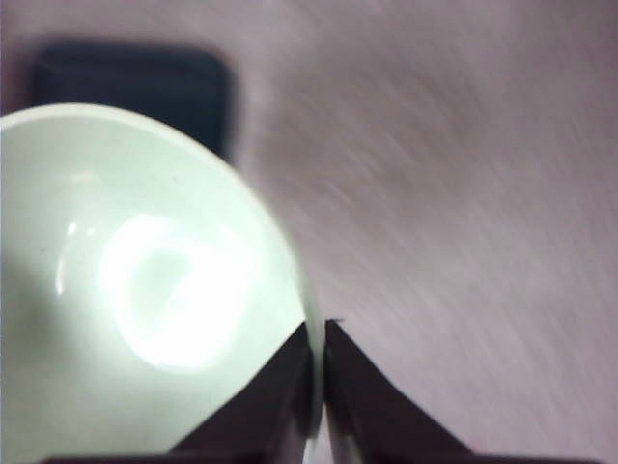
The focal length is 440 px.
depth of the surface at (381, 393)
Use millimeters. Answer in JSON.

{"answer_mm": 84}

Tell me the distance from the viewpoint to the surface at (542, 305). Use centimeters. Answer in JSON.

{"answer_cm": 24.9}

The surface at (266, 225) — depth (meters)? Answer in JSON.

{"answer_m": 0.115}

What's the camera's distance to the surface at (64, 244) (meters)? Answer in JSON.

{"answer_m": 0.146}

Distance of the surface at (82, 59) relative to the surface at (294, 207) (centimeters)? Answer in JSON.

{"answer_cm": 18.5}

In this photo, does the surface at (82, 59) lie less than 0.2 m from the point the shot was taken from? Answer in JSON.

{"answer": false}

